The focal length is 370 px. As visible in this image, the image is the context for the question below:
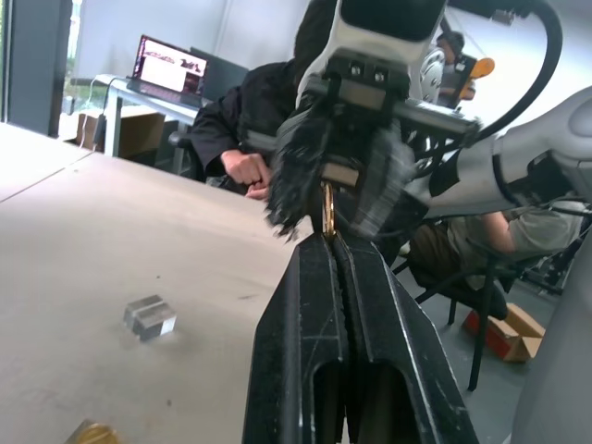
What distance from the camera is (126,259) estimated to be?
1.195 feet

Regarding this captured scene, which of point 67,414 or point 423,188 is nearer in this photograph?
point 67,414

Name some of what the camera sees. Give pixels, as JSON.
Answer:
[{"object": "small clear cube", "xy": [149, 317]}]

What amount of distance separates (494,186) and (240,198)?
45.9 centimetres

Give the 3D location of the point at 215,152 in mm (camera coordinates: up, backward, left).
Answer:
(178, -906, 211)

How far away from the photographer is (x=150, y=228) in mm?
435

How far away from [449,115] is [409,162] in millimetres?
31

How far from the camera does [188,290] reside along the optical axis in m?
0.346

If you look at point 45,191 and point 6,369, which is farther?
point 45,191

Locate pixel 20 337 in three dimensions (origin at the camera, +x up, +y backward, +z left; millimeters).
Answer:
(-76, -244, 190)

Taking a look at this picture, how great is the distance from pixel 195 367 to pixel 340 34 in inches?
9.36

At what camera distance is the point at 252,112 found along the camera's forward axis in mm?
939

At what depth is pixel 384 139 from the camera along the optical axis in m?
0.144

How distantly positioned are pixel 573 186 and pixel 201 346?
12.07 inches

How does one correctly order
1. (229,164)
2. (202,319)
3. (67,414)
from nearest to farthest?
(67,414), (202,319), (229,164)

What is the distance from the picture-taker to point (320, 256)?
7.6cm

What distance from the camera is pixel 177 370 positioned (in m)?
0.261

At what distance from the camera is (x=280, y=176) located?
0.425ft
